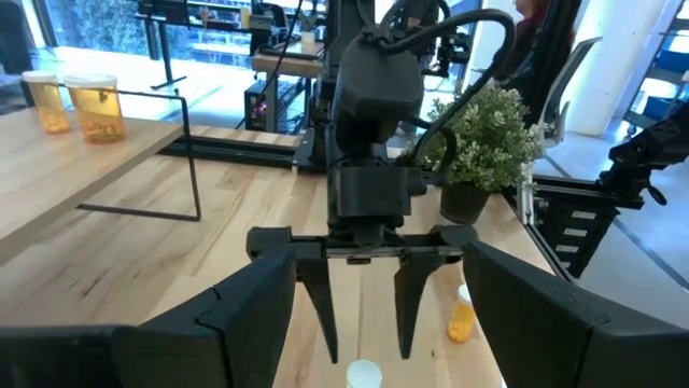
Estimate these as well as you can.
* **TCP correction for the small orange bottle seen at (463, 322):** 11.0 centimetres to the right; 19.2 centimetres down
* **the small orange bottle seen at (463, 322) along-axis offset from the fingertips:** 20.1 centimetres
